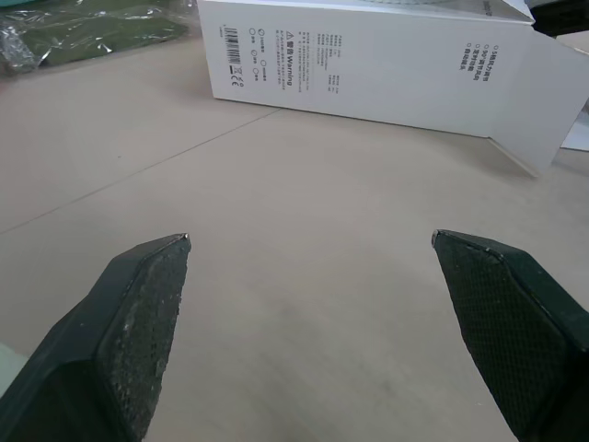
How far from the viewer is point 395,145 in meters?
0.295

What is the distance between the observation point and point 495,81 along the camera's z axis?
27.5cm

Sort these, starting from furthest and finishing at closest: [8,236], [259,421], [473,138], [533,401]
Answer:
[473,138], [8,236], [259,421], [533,401]

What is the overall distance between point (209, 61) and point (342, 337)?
0.874 feet

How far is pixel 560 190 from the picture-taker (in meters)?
0.257

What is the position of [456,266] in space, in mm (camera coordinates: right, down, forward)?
(41, 11, 91)

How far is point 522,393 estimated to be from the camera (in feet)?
0.217

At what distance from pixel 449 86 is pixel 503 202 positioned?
0.105m

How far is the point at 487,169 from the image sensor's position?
27.5cm

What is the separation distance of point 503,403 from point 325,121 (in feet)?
0.920

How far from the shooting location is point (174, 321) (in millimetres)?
87

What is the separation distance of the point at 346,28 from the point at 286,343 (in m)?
0.238

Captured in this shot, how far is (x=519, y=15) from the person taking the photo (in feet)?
0.855

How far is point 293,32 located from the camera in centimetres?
28.6

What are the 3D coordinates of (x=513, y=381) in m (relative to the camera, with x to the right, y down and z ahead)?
(0.042, 0.031, 0.068)

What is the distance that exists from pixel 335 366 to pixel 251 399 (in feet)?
0.129

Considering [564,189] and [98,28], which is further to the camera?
[98,28]

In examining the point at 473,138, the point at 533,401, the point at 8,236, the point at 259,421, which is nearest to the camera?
the point at 533,401

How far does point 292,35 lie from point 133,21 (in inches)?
10.57

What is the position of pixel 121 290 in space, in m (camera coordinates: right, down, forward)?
(-0.031, 0.012, 0.064)

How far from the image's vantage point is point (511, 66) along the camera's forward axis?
0.876ft

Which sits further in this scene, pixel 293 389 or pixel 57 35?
pixel 57 35
